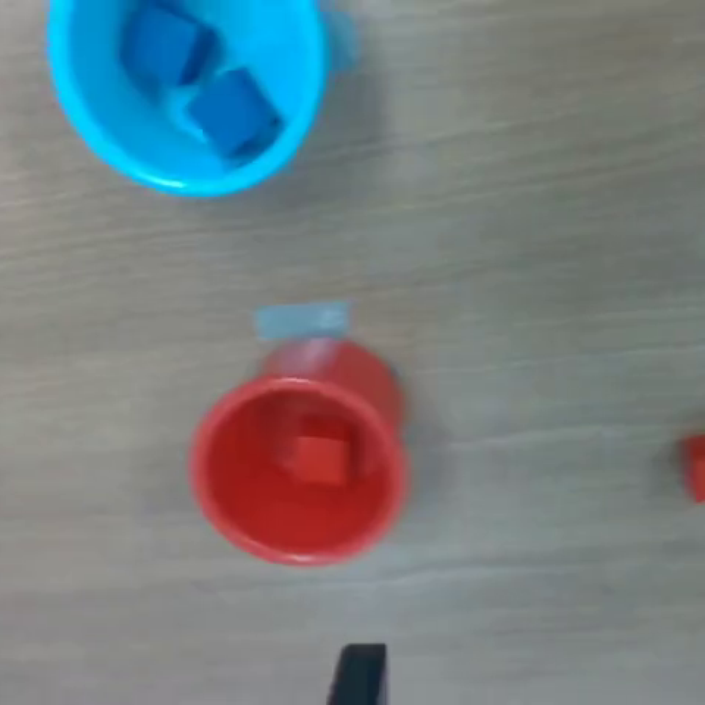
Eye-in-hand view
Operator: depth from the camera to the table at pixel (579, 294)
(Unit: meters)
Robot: It's roughly 0.434 meters from the lens.
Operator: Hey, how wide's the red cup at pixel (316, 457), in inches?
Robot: Something like 3.5 inches.
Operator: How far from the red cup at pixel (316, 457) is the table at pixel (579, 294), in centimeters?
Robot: Roughly 15.2 centimeters in a straight line.
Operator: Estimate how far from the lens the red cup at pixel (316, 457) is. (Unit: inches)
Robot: The red cup at pixel (316, 457) sits about 17.4 inches away.
